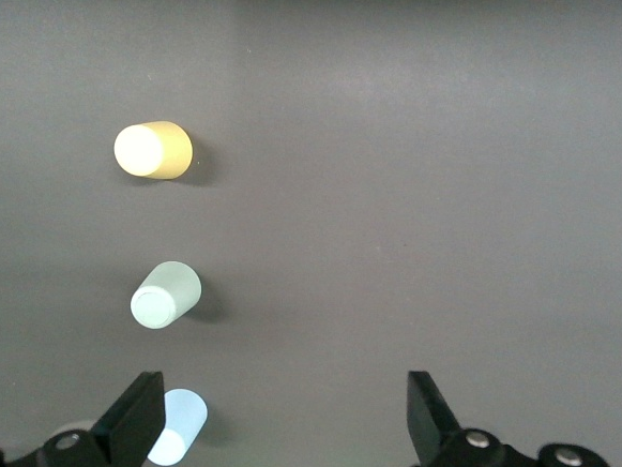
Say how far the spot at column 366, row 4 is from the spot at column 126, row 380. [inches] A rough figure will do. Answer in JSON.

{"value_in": 25}

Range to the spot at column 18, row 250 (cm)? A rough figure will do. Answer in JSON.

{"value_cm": 57}

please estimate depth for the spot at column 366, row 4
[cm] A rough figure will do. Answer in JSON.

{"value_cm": 51}

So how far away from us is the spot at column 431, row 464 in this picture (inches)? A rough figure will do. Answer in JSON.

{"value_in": 4}

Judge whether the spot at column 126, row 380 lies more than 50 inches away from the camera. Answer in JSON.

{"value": false}

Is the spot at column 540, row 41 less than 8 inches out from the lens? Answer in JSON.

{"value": false}

